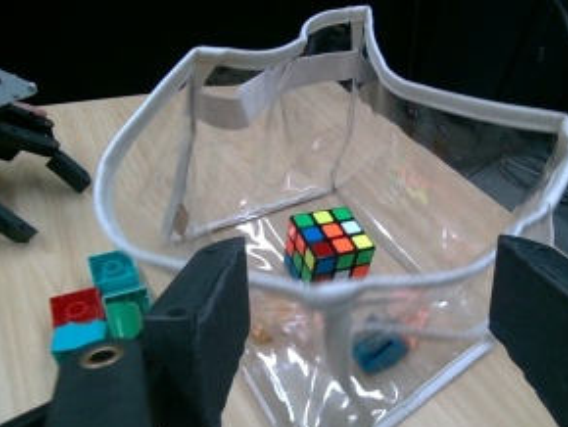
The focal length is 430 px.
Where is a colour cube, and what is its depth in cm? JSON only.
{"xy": [330, 247], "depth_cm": 34.3}
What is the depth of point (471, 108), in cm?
24.3
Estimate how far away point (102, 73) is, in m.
1.142
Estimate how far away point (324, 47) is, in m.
0.346
